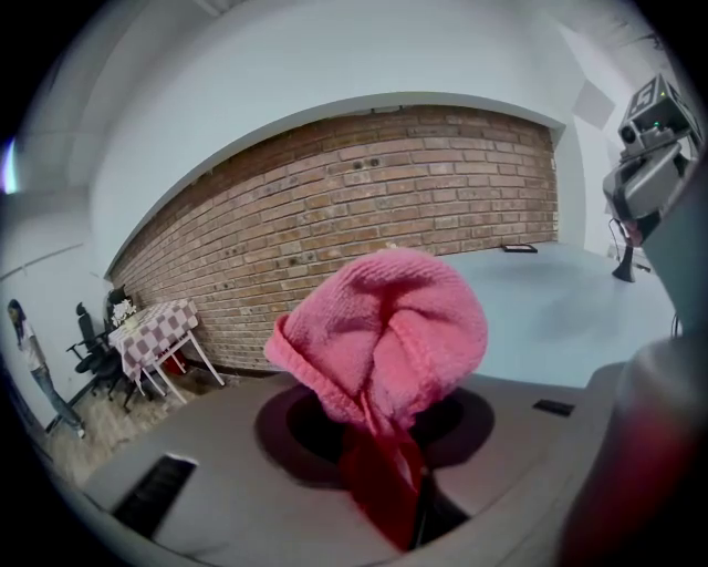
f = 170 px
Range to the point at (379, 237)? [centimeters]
71.1 centimeters
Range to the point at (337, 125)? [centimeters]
55.1 centimeters
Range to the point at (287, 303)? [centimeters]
84.8 centimeters
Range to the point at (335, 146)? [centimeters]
58.6 centimeters
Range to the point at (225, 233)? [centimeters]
73.1 centimeters
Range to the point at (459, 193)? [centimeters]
62.4 centimeters
